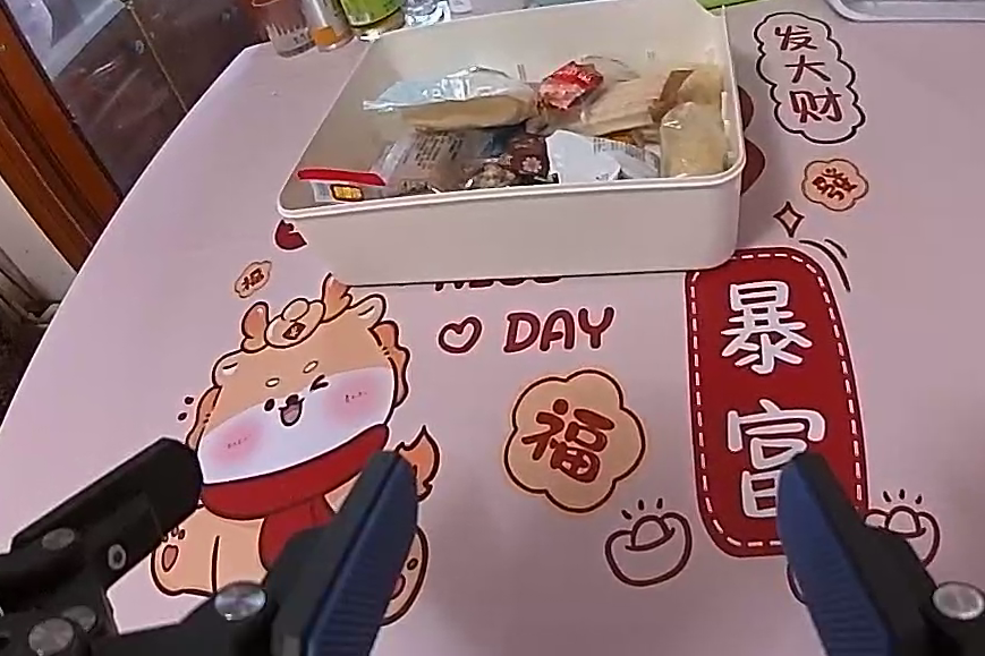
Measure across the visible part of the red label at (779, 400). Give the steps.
Real span ≈ 9.7 cm
Endpoints: (691, 409), (857, 393)
Span in pixels = √((857 − 691)² + (409 − 393)²) = 167 px
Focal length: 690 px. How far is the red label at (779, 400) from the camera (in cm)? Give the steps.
Distance = focal length × real span / span in pixels = 690 × 9.7 / 167 = 40.1 cm
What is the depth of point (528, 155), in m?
0.497
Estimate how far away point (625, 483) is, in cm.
36.6
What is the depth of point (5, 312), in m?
1.214
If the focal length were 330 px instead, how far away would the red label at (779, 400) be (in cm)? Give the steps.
Distance = focal length × real span / span in pixels = 330 × 9.7 / 167 = 19.2 cm
